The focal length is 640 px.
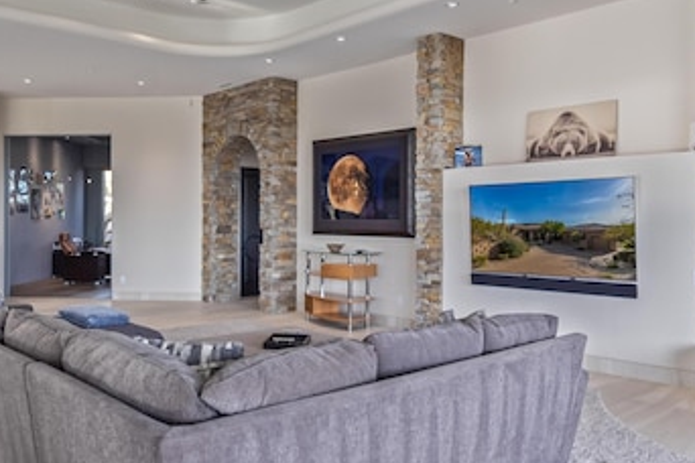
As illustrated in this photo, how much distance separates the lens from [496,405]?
281 cm

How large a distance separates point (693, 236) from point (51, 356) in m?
5.00

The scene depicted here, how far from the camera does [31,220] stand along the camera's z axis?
11306 millimetres

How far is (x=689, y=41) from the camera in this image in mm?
5698

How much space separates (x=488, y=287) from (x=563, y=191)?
1261 mm

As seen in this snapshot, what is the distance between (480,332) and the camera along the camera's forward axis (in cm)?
298

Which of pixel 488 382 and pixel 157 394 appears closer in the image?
pixel 157 394

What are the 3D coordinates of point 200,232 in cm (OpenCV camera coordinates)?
(-236, 2, 995)

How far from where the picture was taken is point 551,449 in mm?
3268

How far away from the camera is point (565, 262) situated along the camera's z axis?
605 centimetres

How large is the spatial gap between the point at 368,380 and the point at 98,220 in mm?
11975

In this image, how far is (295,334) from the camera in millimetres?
5063

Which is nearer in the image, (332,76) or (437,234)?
(437,234)

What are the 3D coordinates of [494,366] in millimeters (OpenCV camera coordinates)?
(599, 564, 2808)

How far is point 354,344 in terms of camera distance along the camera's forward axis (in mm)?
2466

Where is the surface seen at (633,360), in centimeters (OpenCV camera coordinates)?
(240, 110, 589)

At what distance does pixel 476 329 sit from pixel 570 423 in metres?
0.83

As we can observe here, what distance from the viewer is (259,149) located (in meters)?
8.98

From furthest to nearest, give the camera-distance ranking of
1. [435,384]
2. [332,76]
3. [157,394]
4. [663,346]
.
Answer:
[332,76], [663,346], [435,384], [157,394]

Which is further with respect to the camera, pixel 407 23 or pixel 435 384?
pixel 407 23

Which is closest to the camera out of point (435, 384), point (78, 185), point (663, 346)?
point (435, 384)

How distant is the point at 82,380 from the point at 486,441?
5.46 ft

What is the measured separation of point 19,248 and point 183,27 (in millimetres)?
6021
